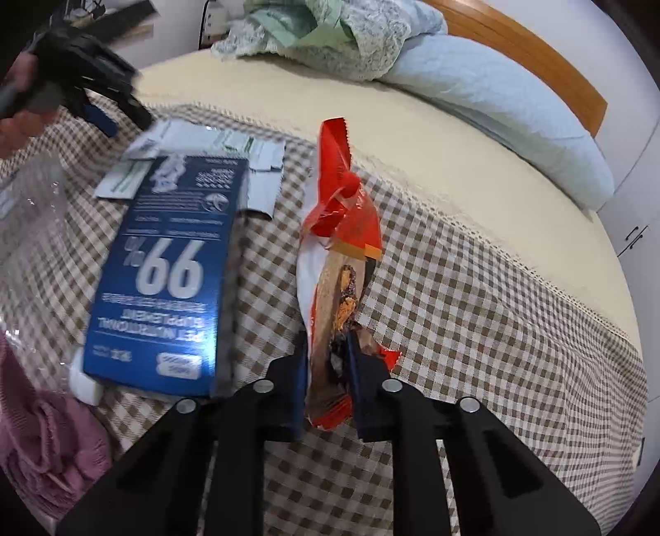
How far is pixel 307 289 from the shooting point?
109 mm

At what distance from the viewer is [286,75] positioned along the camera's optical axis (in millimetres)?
423

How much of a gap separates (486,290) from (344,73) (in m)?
0.580

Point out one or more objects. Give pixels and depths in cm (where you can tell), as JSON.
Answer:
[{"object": "orange wooden headboard", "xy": [536, 54]}, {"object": "pink knitted fabric", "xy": [45, 437]}, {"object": "pale blue quilted pillow", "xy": [495, 107], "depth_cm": 45.8}]

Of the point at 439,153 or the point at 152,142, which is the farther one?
the point at 439,153

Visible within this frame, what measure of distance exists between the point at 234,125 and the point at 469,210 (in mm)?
304

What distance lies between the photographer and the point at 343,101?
37.8 centimetres

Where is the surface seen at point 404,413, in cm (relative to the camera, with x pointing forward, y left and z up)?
(6.2, -2.2, -4.0)

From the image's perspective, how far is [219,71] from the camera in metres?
0.392

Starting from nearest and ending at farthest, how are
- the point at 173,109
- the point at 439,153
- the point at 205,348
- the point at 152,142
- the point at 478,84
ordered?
the point at 205,348 → the point at 152,142 → the point at 173,109 → the point at 439,153 → the point at 478,84

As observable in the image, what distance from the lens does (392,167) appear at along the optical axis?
0.273m

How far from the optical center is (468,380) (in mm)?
149

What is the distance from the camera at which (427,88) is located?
0.507 m

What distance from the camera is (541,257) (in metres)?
0.265

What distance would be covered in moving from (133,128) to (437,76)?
2.268 ft

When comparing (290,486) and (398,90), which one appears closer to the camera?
(290,486)

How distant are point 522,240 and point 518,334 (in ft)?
0.569

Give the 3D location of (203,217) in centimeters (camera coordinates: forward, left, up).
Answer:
(11.2, 6.1, 2.8)
